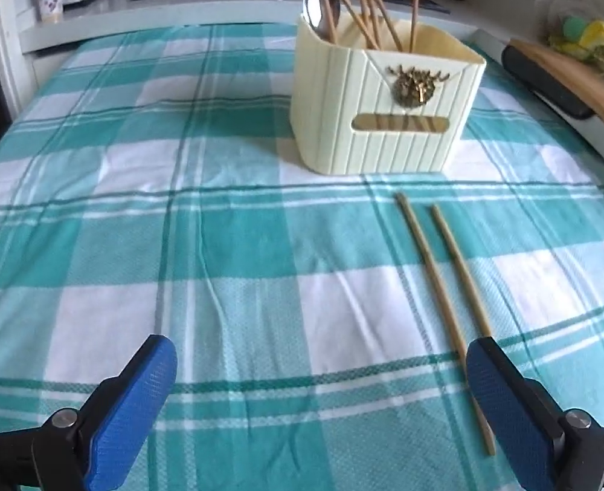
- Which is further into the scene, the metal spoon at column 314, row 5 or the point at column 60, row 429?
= metal spoon at column 314, row 5
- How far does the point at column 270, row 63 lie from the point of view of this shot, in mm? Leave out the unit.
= 510
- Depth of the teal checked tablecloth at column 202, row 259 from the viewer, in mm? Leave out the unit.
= 265
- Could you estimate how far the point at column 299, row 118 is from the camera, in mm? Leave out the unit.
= 347
